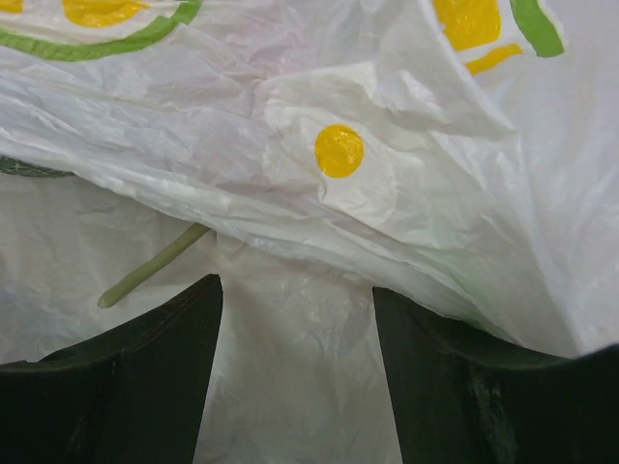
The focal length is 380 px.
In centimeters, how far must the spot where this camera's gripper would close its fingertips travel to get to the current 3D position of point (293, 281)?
1.8

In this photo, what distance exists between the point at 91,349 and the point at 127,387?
0.50 inches

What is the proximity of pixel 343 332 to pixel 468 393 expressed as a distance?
10.7 cm

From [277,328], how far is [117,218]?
0.093 meters

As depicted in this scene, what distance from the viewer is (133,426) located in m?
0.078

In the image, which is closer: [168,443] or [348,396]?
[168,443]

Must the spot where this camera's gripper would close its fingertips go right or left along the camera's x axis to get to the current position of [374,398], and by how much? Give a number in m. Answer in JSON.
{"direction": "right", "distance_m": 0.033}

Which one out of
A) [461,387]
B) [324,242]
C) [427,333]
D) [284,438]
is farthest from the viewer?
[284,438]

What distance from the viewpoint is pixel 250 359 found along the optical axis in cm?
16.7

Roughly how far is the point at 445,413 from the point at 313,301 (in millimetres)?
98

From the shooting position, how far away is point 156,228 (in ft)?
0.588

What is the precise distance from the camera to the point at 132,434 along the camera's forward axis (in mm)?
77

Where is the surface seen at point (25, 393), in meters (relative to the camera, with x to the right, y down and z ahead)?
(-0.037, 0.021, 0.049)

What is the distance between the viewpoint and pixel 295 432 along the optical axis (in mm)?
164

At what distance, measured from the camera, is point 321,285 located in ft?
0.547

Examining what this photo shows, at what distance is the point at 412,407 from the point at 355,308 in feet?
0.236

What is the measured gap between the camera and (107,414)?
68 millimetres

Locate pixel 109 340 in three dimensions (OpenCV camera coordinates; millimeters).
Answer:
(-46, 24, 85)

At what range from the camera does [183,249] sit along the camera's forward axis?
0.174m

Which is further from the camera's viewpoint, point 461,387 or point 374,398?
point 374,398

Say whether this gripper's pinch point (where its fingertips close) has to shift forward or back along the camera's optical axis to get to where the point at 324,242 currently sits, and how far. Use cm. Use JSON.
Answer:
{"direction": "back", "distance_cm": 3.6}

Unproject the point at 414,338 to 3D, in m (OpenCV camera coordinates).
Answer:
(0.025, 0.026, 0.093)

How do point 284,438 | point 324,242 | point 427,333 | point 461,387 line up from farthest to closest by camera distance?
point 284,438 → point 324,242 → point 427,333 → point 461,387

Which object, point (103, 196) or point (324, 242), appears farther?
point (103, 196)

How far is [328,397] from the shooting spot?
164mm

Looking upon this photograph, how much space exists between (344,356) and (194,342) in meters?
0.073

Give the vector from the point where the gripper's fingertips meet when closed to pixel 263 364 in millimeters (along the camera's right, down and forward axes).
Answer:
(-15, 38, 18)
